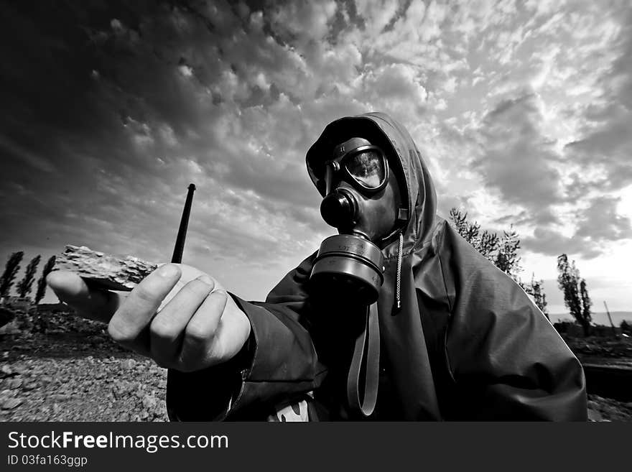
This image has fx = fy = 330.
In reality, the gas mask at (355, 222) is 0.145 m wide.
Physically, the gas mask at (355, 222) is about 0.330 m in length.
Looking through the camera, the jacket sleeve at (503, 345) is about 0.462 m away.
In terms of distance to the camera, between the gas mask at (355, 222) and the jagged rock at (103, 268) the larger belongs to the gas mask.
